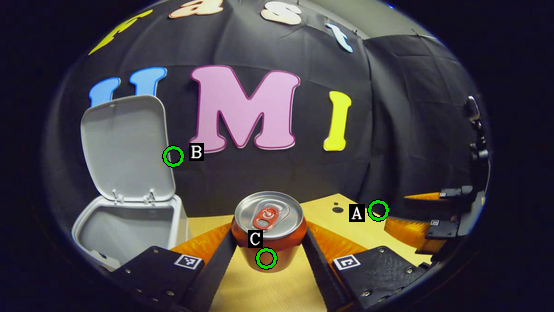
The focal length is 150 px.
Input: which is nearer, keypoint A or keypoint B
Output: It's keypoint B.
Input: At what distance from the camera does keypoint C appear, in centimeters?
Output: Its depth is about 10.1 centimeters.
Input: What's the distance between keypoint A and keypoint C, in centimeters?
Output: They're about 97.5 centimeters apart.
